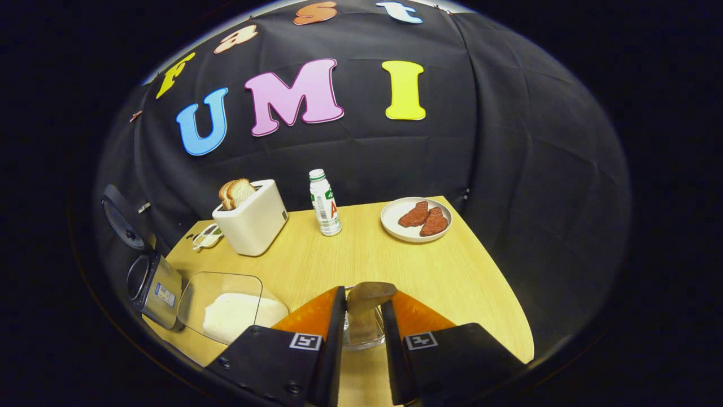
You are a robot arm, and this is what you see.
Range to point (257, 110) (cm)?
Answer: It's 50.6 cm away.
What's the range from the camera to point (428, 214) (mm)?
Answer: Roughly 519 mm from the viewpoint.
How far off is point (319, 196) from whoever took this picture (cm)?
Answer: Maybe 45.1 cm.
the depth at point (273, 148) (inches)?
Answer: 23.8 in or so.
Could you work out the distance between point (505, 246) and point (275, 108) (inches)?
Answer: Roughly 46.1 in in a straight line.
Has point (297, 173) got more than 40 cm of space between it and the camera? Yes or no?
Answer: Yes.
